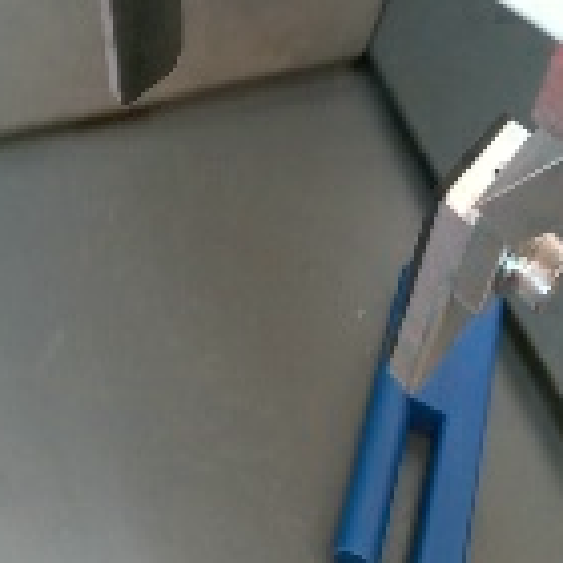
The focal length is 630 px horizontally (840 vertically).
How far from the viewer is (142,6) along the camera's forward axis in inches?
5.20

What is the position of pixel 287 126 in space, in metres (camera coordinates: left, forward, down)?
(-0.002, 0.313, -0.057)

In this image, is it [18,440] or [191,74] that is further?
[191,74]

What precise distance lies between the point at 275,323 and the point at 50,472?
96mm

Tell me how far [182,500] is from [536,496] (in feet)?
0.41

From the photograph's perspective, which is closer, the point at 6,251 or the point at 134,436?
the point at 134,436

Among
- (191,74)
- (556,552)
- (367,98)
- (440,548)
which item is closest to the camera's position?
(440,548)

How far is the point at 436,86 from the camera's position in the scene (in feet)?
1.00

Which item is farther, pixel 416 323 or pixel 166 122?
pixel 166 122

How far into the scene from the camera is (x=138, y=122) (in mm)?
304

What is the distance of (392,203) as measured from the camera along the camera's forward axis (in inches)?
11.62

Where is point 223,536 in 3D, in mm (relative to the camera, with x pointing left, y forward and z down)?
(20, 208, 64)

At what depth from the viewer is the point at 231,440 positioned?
0.741ft

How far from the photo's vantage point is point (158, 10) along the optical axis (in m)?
0.13

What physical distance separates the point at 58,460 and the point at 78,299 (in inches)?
2.15

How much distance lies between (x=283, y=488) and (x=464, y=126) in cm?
15.0

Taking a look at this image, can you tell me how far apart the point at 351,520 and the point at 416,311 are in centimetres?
9.0

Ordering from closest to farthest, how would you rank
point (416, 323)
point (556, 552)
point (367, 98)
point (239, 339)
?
point (416, 323), point (556, 552), point (239, 339), point (367, 98)

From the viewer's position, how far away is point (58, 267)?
0.26m

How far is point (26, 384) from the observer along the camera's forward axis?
226 millimetres

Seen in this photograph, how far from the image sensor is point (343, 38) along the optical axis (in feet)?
1.08

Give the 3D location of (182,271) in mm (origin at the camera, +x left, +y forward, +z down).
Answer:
(41, 262, -3)
